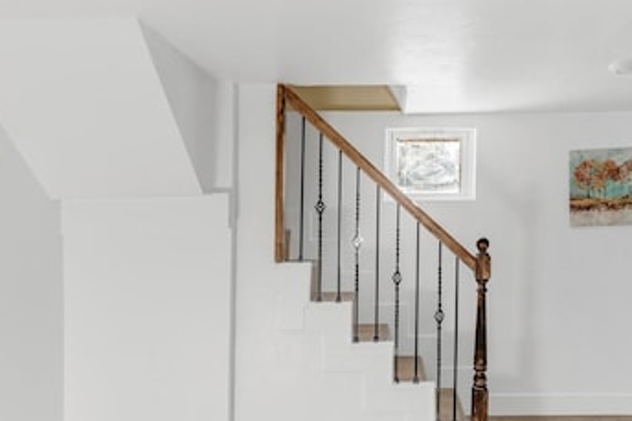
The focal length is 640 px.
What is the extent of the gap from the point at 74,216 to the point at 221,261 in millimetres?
819

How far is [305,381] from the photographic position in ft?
11.7

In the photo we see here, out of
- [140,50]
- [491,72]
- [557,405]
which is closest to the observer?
[140,50]

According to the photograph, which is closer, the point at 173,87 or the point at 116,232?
the point at 173,87

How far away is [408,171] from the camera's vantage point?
15.4 ft

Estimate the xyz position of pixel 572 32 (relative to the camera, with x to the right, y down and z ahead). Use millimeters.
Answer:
(1073, -743, 2625)

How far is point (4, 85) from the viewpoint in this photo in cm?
281

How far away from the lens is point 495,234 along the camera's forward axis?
451 cm

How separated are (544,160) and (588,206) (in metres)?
0.45

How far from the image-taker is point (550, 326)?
4456mm

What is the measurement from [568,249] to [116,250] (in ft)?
10.0

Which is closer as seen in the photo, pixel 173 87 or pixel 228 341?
pixel 173 87

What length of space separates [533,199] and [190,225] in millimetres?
2464

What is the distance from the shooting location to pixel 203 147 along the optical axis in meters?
3.38

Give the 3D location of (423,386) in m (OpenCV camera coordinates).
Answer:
(0.60, 0.98, 3.51)

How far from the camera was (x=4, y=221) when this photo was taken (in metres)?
2.94

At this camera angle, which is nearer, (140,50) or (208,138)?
(140,50)

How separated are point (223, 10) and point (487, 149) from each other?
8.76 feet

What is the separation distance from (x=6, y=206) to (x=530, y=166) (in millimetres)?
3339

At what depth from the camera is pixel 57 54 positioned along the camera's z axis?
8.83 ft

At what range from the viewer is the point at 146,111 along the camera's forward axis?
2.94 meters

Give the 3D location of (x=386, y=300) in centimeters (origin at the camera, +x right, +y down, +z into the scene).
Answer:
(50, 64, 447)

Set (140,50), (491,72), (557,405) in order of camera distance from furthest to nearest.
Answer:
1. (557,405)
2. (491,72)
3. (140,50)
